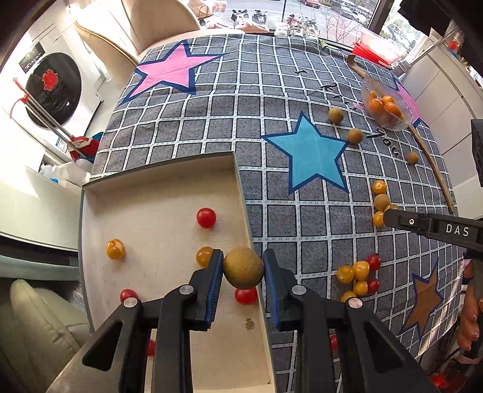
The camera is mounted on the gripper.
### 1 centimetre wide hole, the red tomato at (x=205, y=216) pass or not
no

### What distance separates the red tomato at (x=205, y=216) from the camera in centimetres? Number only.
19.0

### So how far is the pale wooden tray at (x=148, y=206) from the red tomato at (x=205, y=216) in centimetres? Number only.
8.1

